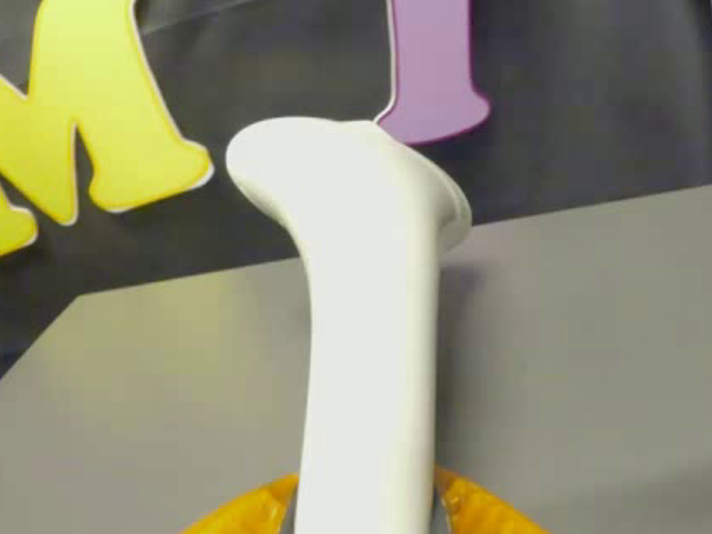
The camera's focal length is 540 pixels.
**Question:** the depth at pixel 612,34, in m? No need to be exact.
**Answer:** Its depth is about 0.53 metres.

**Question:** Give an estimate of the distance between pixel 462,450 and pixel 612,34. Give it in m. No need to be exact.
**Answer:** Looks like 0.59 metres.

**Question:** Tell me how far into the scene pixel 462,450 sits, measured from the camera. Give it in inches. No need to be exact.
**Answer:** 7 inches, roughly.

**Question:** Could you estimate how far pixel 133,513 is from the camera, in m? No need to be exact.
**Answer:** The depth is 0.17 metres.

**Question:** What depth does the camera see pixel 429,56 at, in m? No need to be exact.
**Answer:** 0.56 metres.

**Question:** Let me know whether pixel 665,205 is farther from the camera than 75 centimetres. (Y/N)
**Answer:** N

